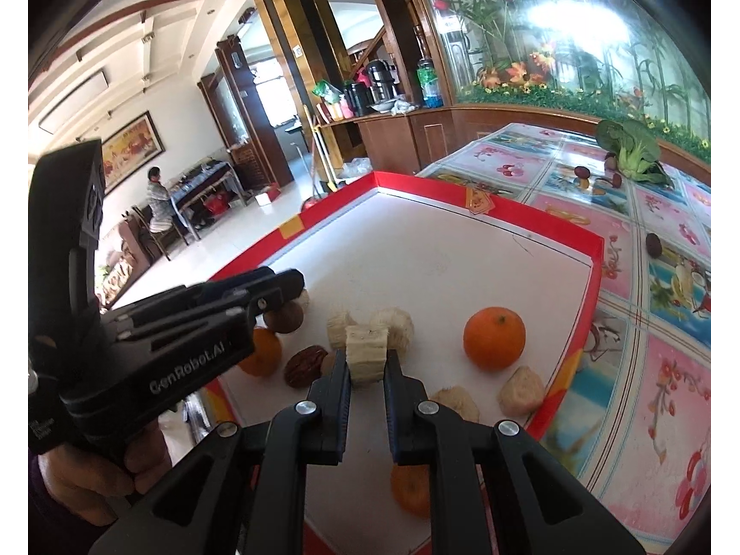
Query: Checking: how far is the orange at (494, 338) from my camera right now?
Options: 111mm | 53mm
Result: 111mm
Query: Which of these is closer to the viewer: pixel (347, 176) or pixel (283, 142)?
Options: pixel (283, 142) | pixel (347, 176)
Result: pixel (347, 176)
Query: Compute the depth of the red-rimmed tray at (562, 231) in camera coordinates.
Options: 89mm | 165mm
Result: 165mm
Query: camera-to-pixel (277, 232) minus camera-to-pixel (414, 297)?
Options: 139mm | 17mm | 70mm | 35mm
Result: 70mm
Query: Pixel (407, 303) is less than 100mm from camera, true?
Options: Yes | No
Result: No
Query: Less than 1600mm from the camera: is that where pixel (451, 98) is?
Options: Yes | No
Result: Yes
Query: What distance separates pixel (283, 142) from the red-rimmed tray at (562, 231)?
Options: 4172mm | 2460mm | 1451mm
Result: 4172mm
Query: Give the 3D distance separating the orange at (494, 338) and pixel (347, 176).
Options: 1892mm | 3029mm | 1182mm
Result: 1892mm
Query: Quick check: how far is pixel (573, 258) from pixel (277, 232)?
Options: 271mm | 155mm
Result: 271mm
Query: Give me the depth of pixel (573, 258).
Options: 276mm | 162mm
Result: 162mm
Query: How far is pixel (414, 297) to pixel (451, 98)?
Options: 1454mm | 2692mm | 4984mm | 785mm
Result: 1454mm
